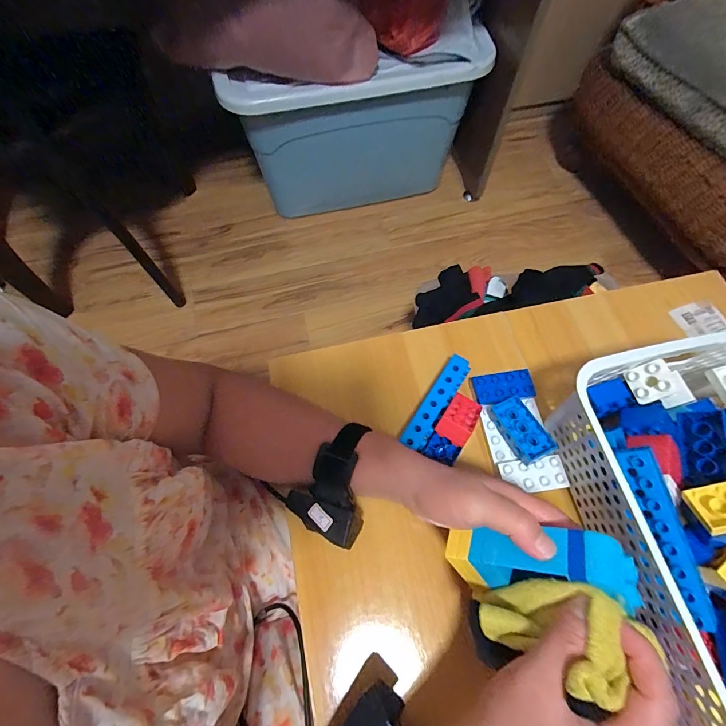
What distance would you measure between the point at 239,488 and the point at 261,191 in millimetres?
1089

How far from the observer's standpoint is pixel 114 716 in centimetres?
21.6

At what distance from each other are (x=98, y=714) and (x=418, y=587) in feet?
0.787

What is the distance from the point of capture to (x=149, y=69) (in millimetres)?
788

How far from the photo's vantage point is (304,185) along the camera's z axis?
1098mm

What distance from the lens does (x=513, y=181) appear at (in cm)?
124.9

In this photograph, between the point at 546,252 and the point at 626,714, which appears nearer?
the point at 626,714

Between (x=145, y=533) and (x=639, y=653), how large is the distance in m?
0.311

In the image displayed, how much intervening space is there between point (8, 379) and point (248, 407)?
0.194m

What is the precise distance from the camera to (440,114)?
37.54 inches

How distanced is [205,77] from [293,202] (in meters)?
0.409

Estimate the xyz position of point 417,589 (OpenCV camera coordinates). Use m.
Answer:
(0.049, 0.206, 0.345)

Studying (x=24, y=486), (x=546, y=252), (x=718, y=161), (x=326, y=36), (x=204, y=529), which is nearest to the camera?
(x=24, y=486)

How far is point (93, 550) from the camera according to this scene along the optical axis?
0.716 feet

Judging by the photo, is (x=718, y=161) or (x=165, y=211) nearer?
(x=718, y=161)

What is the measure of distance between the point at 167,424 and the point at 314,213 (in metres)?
1.022

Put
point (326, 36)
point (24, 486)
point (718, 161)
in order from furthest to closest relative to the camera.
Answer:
1. point (718, 161)
2. point (326, 36)
3. point (24, 486)

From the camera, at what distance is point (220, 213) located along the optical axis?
1188 millimetres

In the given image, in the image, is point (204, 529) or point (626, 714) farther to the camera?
point (204, 529)

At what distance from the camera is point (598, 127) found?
3.443 feet

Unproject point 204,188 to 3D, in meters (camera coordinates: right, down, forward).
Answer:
(-0.513, -0.565, 1.225)

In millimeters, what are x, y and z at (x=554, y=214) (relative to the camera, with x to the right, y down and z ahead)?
(608, -470, 1200)

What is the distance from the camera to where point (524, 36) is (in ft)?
2.796
